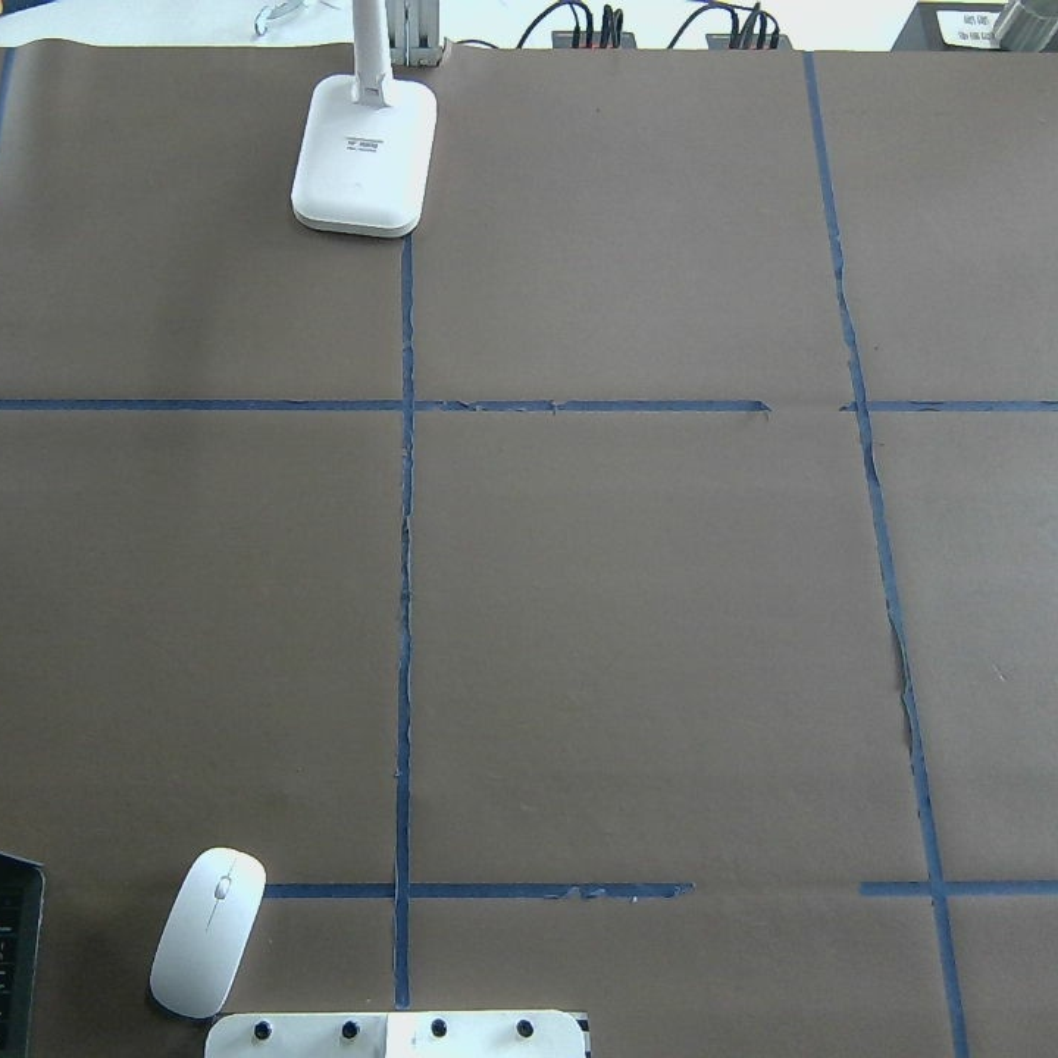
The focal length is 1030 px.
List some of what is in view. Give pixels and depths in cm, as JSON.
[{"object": "white computer mouse", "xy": [218, 901], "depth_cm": 73.2}, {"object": "black power strip", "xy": [754, 37], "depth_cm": 112.2}, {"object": "white desk lamp", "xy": [362, 168], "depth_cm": 96.3}, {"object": "silver metal cylinder", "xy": [1027, 25], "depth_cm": 107.6}]
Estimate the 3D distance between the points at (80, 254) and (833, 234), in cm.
70.4
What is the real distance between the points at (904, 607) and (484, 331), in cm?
42.5
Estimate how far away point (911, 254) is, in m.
0.959
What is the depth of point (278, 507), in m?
0.862
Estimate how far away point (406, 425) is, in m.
0.890
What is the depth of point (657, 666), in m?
0.819
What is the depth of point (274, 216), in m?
0.970
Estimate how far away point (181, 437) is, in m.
0.888
